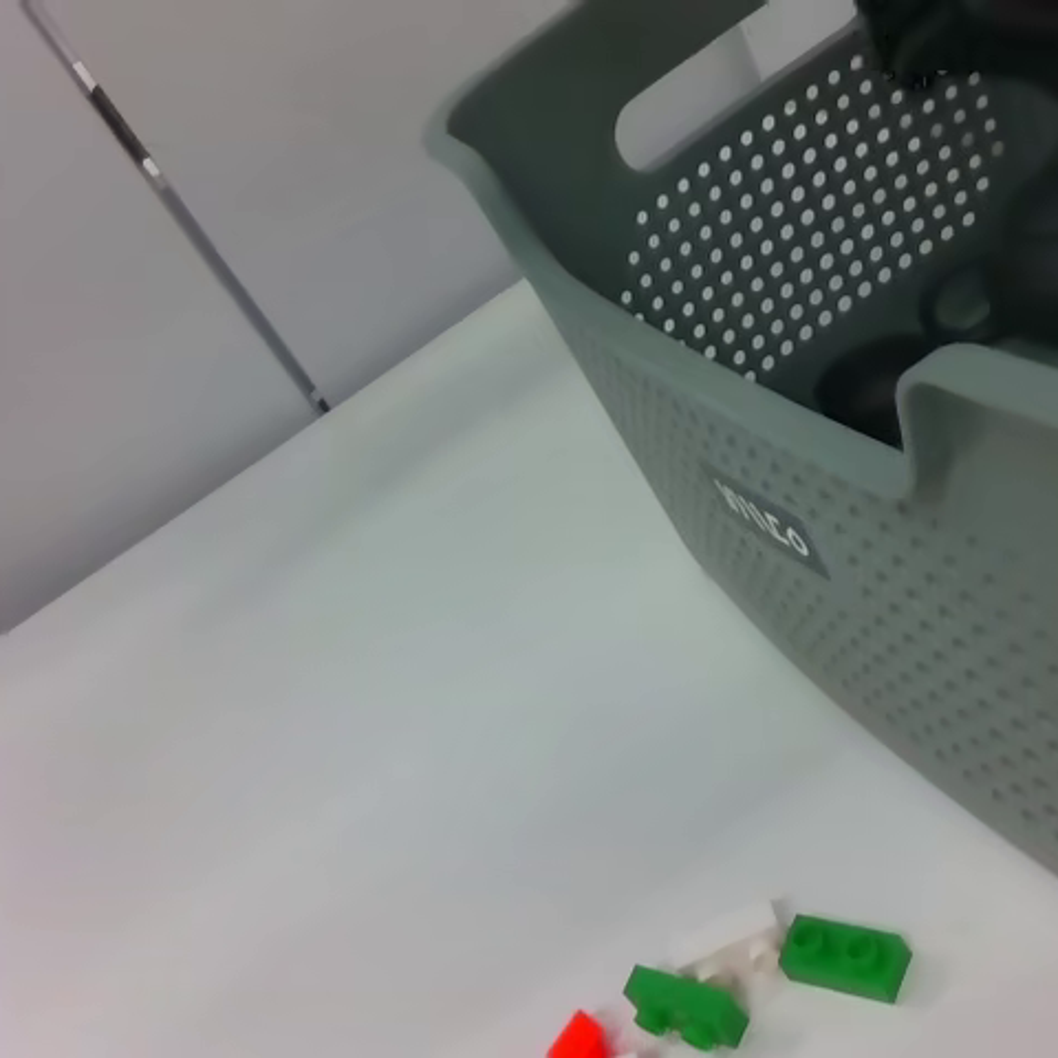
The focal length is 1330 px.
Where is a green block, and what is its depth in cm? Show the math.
Position in the image: (847, 955)
Edge pixels: (783, 943), (906, 971)
Apparent size = √((906 − 783)² + (971 − 943)²) = 126 px
True size ≈ 3.3 cm
Depth = focal length × true size ÷ apparent size = 1330 × 3.3 ÷ 126 = 34.8 cm
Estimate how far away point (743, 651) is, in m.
0.471
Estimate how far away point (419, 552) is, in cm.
62.1
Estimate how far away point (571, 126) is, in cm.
46.0
